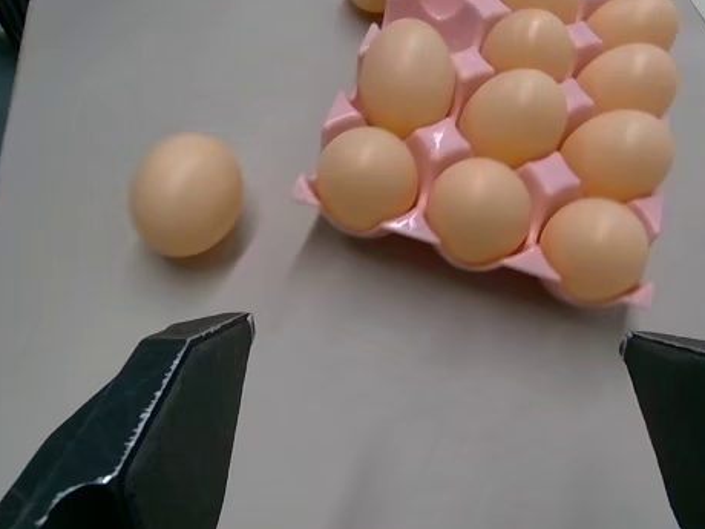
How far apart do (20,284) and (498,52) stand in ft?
0.687

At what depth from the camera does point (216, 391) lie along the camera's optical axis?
0.271ft

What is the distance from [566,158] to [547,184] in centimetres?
2.0

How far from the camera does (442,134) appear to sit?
241 mm

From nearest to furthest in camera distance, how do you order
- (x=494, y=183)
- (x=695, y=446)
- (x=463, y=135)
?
1. (x=695, y=446)
2. (x=494, y=183)
3. (x=463, y=135)

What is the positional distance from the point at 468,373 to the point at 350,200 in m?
0.075

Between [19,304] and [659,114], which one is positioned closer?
[19,304]

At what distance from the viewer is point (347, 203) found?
219 mm

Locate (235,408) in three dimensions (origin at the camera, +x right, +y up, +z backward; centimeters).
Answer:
(-1.8, -2.2, -9.3)

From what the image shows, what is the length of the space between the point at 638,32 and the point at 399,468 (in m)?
0.229

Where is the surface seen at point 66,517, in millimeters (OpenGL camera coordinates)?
(-26, -23, -56)

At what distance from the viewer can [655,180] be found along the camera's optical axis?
23.3 centimetres

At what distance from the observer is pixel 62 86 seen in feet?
0.940

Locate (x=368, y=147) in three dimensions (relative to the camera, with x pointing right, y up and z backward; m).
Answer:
(0.006, 0.042, -0.222)

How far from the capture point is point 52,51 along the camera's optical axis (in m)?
0.300

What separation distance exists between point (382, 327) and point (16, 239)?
14.0 cm

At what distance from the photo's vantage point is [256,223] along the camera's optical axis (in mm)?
249

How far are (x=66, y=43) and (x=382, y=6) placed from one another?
0.155 meters

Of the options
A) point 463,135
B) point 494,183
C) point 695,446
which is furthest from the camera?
point 463,135

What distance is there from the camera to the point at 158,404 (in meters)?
0.066

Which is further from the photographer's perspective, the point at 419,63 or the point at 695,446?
the point at 419,63

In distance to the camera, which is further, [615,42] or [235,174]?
[615,42]

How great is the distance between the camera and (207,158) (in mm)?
225
